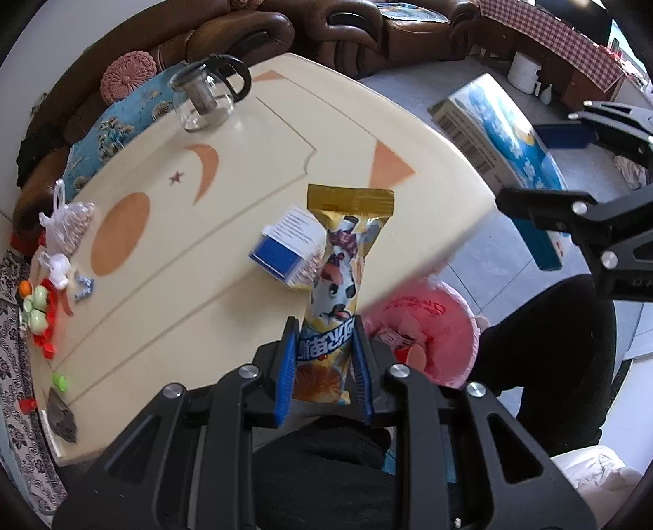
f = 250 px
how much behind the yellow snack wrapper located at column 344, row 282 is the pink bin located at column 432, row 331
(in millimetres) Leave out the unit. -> 520
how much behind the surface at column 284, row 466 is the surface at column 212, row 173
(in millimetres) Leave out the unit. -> 173
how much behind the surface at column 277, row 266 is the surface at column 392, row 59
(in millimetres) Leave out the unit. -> 862
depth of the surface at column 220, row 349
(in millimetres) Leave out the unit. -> 291
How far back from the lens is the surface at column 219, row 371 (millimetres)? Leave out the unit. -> 280
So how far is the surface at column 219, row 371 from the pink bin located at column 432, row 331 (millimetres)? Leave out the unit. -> 543
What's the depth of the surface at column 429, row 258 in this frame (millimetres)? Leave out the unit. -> 307
